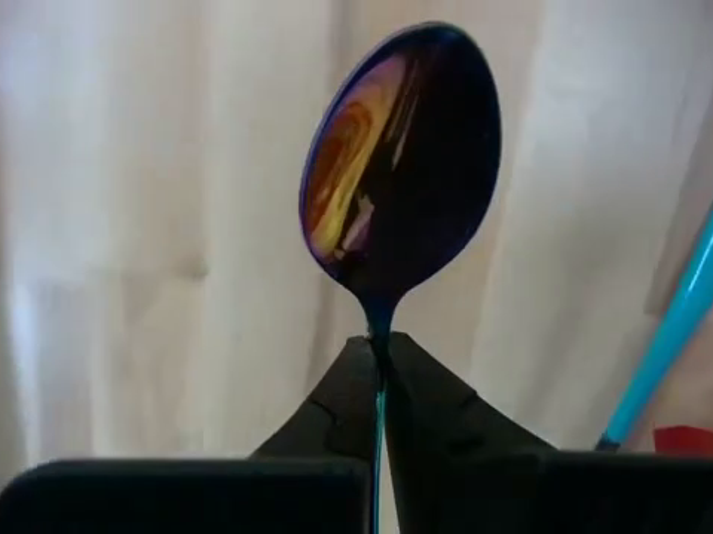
- depth of the dark iridescent spoon @ (400, 149): 93mm
- depth of the spot at (146, 190): 144mm
- depth of the spot at (661, 113): 123mm
- depth of the spot at (346, 417): 68mm
- depth of the spot at (61, 104): 140mm
- depth of the spot at (700, 303): 132mm
